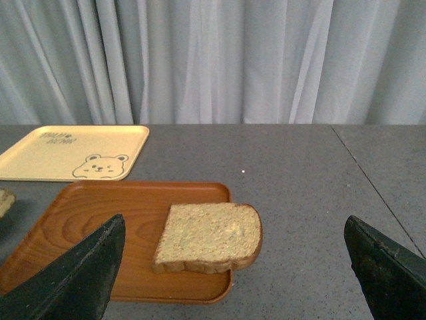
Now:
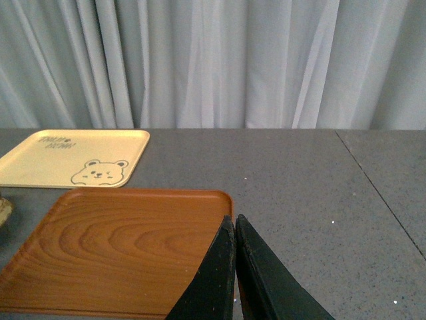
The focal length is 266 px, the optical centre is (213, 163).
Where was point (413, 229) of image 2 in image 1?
[404, 217]
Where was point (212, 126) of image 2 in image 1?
[211, 121]
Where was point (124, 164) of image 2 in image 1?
[124, 158]
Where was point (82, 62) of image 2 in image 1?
[83, 59]
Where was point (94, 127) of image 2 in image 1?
[94, 122]
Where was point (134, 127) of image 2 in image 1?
[133, 123]
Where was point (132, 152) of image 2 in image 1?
[132, 147]
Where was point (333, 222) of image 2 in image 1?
[327, 212]
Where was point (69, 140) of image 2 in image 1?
[70, 136]
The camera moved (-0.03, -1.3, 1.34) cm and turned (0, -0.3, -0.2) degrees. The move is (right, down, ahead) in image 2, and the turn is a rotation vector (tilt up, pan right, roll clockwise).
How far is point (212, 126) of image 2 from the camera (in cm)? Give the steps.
In image 1: (211, 121)
Lens distortion: small
Corrected for the turn = (211, 121) rotated by (0, 0.3, 0.2) degrees = (213, 121)
Parallax in y = 121 - 126 = -5 px, too small to triangulate
Depth ≈ 70.8 cm
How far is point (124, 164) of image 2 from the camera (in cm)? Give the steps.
In image 1: (124, 158)
Lens distortion: small
Corrected for the turn = (124, 158) rotated by (0, 0.3, 0.2) degrees = (126, 158)
Parallax in y = 158 - 164 = -6 px, too small to triangulate
Depth ≈ 57.2 cm
